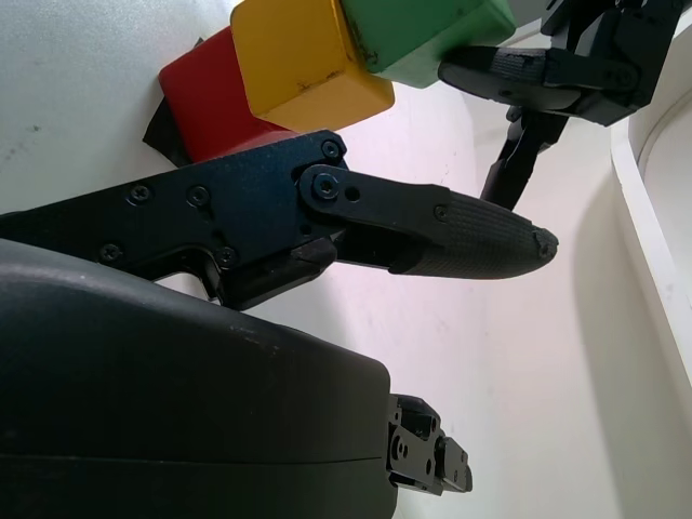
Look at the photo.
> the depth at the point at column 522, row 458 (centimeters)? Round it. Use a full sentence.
From the lens, the point at column 522, row 458 is about 61 centimeters away.
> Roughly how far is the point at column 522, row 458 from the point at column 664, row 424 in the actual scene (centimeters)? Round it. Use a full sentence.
The real-world distance between the point at column 522, row 458 and the point at column 664, row 424 is approximately 19 centimeters.
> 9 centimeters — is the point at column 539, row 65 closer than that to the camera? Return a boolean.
False
